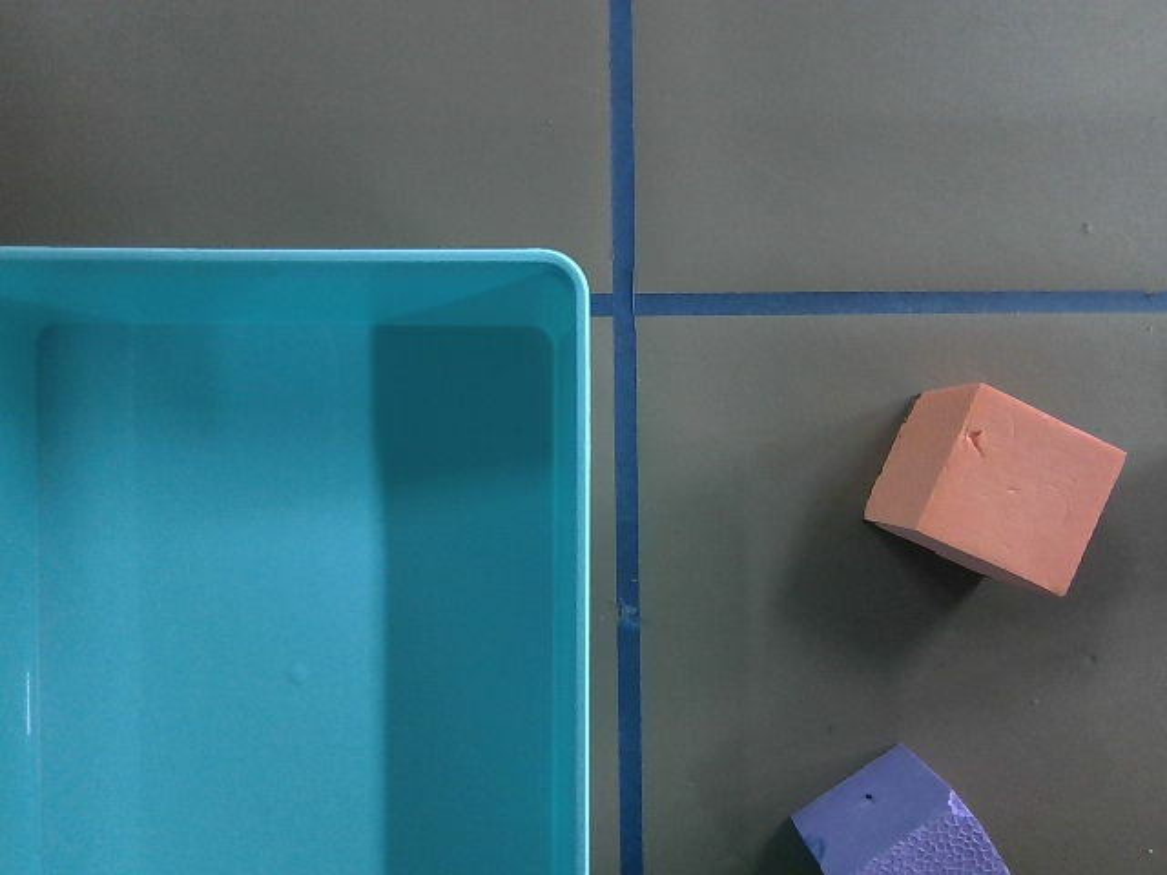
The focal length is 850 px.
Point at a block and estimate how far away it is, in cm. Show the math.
Pixel: (994, 483)
Edges: (960, 561), (1032, 406)
Span in the image = √((1032 − 960)² + (561 − 406)²) = 171 px
Actual span ≈ 6.4 cm
Depth = focal length × actual span ÷ span in the image = 850 × 6.4 ÷ 171 = 31.8 cm
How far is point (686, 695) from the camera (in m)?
0.373
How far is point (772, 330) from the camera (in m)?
0.373
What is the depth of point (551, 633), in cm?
36.8
